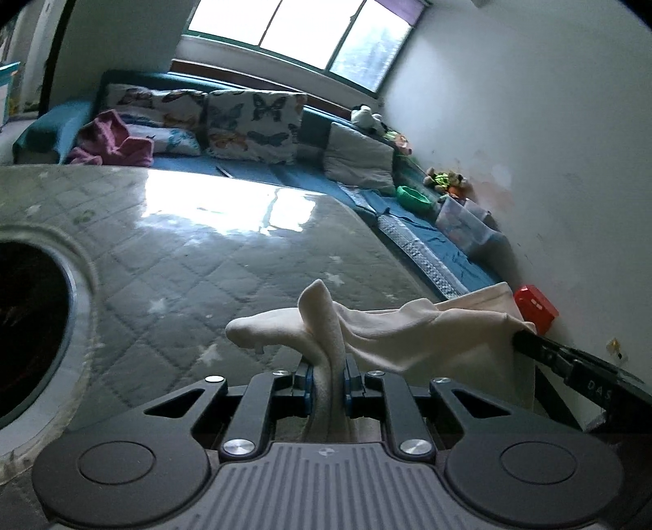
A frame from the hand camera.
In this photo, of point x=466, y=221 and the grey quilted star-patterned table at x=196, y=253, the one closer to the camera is the grey quilted star-patterned table at x=196, y=253.
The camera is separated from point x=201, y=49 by 154 centimetres.
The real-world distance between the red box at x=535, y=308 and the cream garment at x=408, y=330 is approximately 155 centimetres.
